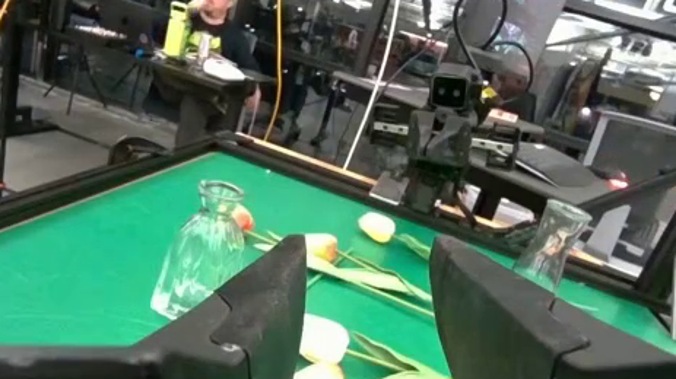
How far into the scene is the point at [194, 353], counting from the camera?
5.5 cm
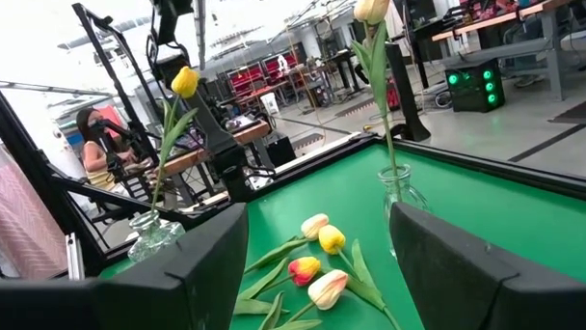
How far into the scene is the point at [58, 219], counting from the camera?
66.2 cm
